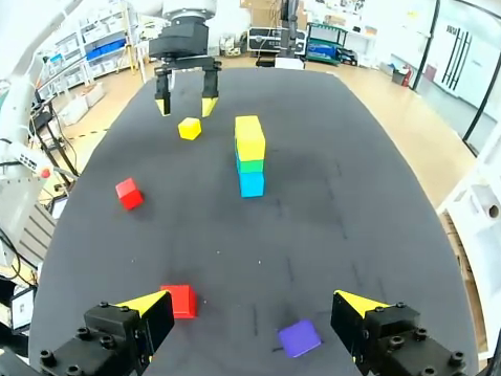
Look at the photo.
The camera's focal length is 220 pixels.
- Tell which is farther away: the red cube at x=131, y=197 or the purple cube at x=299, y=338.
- The red cube
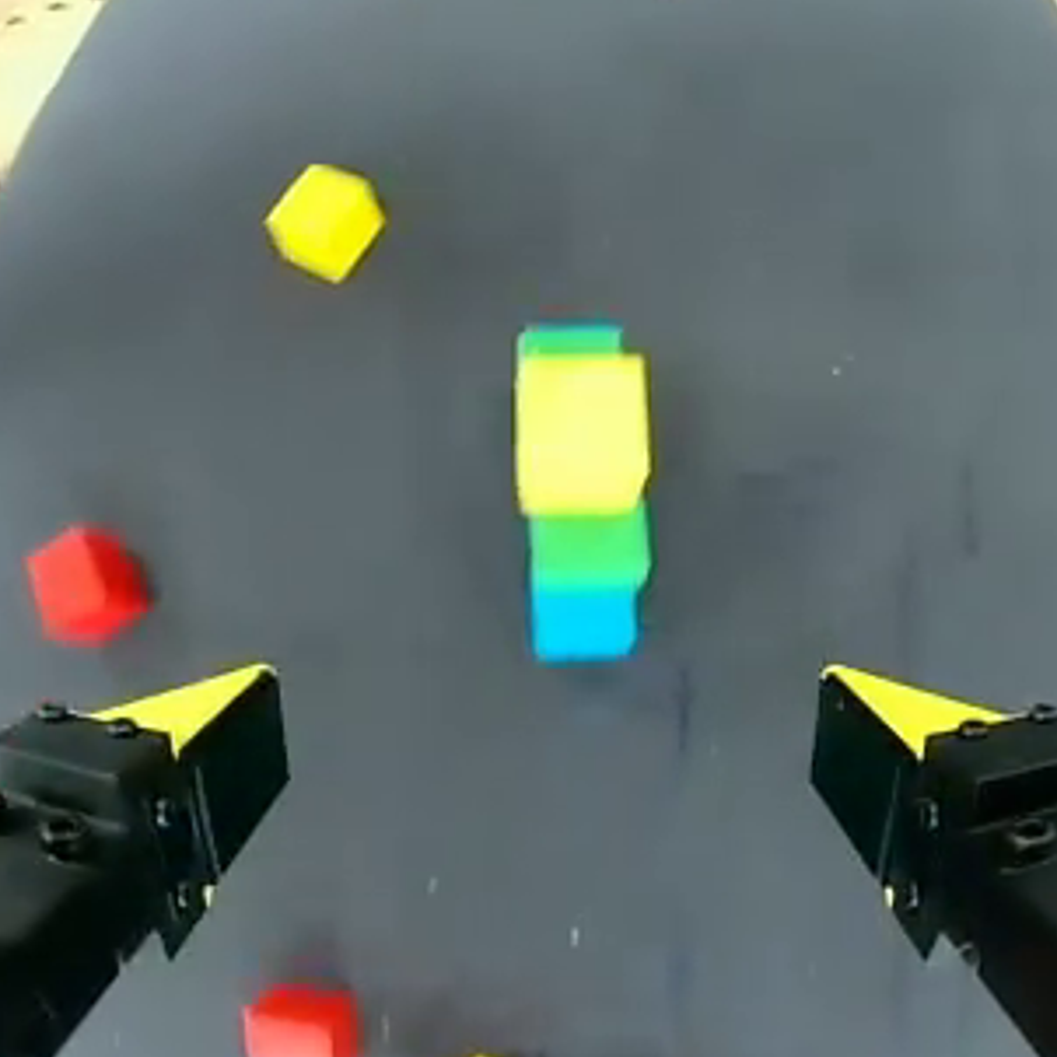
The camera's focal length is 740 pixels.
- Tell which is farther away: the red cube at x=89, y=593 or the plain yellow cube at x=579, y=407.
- The red cube
